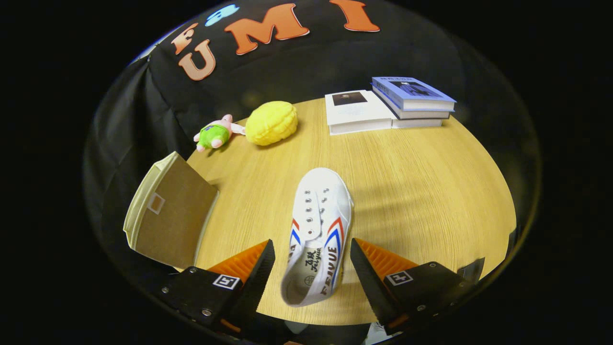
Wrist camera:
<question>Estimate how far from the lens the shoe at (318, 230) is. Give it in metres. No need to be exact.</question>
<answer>About 0.18 metres.</answer>
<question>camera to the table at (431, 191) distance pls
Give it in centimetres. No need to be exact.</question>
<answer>About 21 centimetres.</answer>
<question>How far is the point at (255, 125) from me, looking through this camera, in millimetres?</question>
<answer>About 365 millimetres.</answer>
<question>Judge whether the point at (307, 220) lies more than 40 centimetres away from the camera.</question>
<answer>No.</answer>
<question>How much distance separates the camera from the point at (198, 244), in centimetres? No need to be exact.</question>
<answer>About 27 centimetres.</answer>
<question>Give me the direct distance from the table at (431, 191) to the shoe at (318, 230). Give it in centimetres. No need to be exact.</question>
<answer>About 20 centimetres.</answer>
